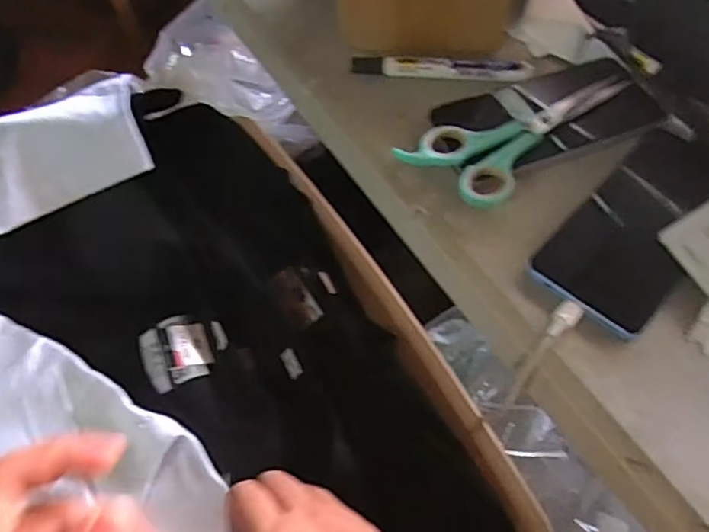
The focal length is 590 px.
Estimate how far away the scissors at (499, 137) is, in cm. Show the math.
Edge pixels: (392, 151), (631, 83)
Physical size across the line of sight: about 17.9 cm
Size in the image = sqrt((631 - 392)^2 + (151 - 83)^2) = 248 px
Depth = focal length * physical size / size in the image = 590 * 17.9 / 248 = 42.6 cm
